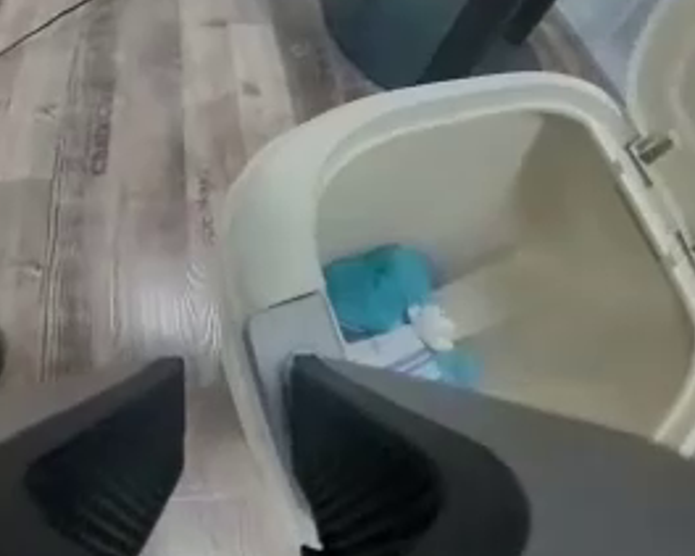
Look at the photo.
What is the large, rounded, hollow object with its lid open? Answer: It is a bin, seen from above.
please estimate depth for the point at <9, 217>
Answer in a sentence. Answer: The scene depth at the point at <9, 217> is 41.4 cm.
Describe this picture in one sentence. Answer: A gripper with two dark jaws is held over an open cream bin with a few teal and white items inside, standing on a wood-look floor.
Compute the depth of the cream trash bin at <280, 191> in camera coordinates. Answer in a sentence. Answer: Relative to the camera, the cream trash bin at <280, 191> sits at a depth of 14.4 cm.
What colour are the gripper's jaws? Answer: Dark grey and black
